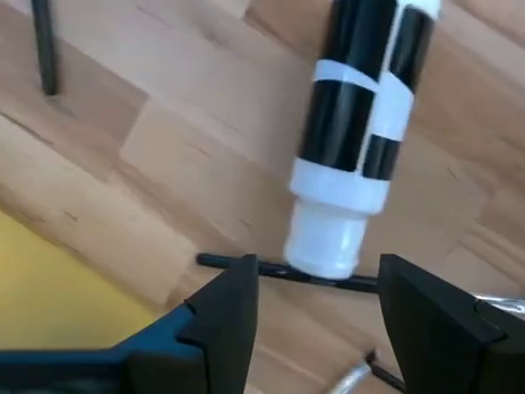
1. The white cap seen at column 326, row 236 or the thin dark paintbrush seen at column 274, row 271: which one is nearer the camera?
The white cap
